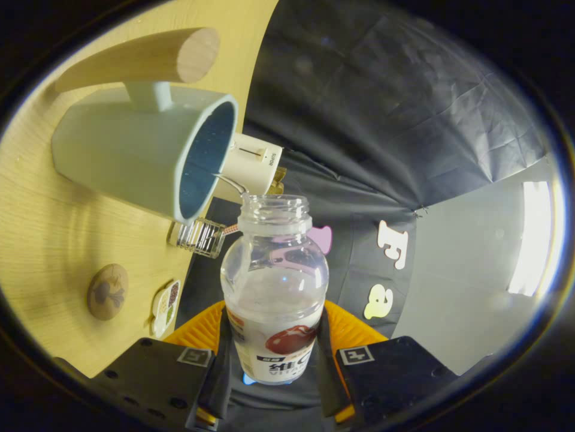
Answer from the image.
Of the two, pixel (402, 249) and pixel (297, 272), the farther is pixel (402, 249).
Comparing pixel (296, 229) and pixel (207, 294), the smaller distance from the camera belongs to pixel (296, 229).
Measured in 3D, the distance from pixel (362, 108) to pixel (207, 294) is 48.5 inches.
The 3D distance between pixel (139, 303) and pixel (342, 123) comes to 45.6 inches.
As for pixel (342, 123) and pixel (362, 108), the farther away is pixel (342, 123).
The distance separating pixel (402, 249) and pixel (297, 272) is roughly 56.6 inches.
